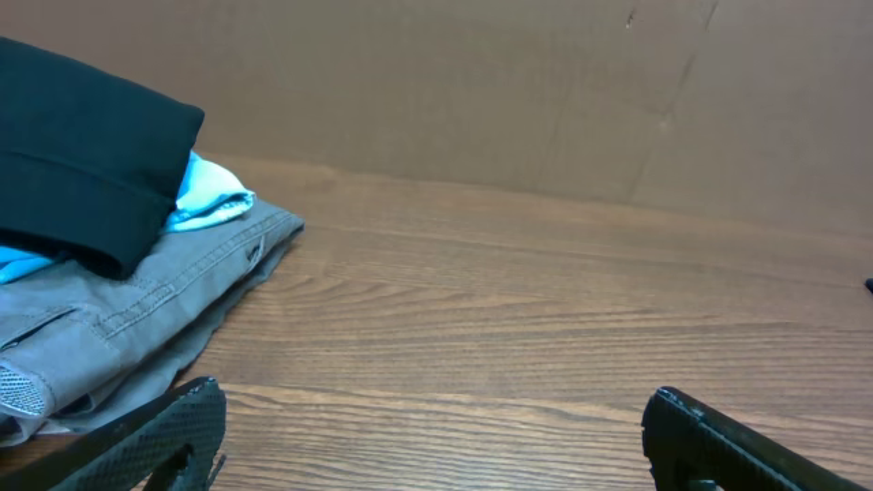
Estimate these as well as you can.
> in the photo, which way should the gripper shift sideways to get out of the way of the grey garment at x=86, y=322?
right
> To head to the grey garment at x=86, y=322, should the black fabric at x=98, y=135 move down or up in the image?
down
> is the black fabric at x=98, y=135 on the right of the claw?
no
